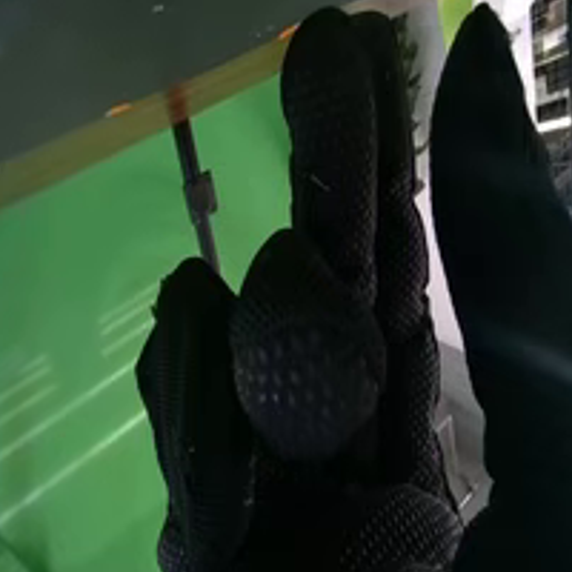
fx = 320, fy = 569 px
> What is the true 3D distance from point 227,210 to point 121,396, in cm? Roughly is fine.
53
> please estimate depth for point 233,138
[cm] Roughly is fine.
113
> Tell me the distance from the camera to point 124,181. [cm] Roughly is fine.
111
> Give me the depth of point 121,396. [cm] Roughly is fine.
116
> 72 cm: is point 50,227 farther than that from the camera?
yes
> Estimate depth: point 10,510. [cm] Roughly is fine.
105
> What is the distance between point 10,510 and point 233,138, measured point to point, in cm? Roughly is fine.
99
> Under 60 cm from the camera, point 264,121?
no
